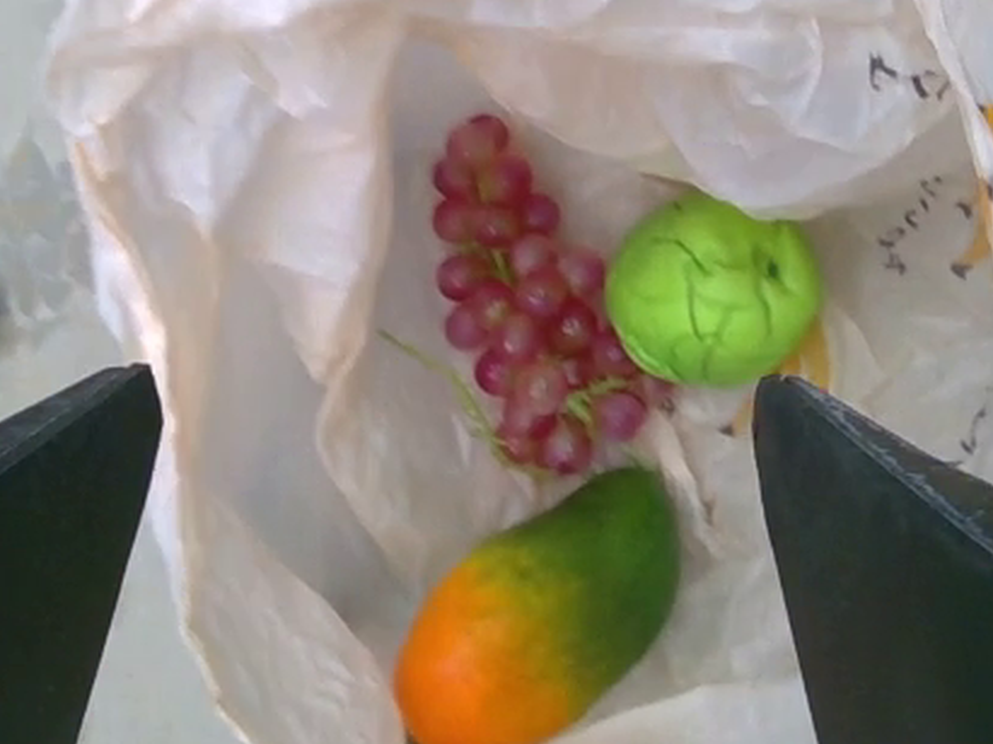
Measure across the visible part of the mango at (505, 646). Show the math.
Physical span ≈ 10.8 cm
Edges: (402, 706), (681, 545)
Apparent span = √((681 - 402)² + (706 - 545)²) = 322 px
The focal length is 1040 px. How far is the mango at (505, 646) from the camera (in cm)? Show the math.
Distance from the camera = focal length × physical span / apparent span = 1040 × 10.8 / 322 = 34.9 cm
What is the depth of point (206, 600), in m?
0.267
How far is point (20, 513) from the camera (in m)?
0.105
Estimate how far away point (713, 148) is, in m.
0.276
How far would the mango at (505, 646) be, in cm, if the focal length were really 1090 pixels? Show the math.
Distance from the camera = focal length × physical span / apparent span = 1090 × 10.8 / 322 = 36.6 cm
